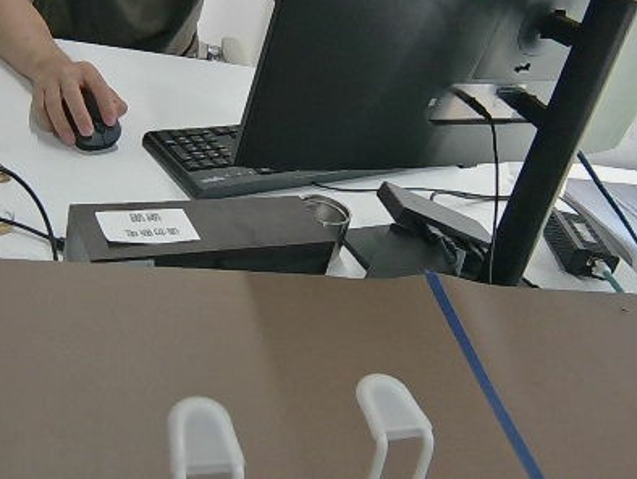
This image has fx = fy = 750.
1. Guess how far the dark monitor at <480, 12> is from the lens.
Roughly 62.4 centimetres.
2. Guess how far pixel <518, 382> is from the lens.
Roughly 53.1 centimetres.
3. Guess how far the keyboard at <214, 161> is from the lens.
Roughly 86.9 centimetres.
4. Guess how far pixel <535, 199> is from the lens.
Roughly 68.8 centimetres.
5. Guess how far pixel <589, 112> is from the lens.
Roughly 64.6 centimetres.
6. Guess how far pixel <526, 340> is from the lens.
Roughly 57.5 centimetres.
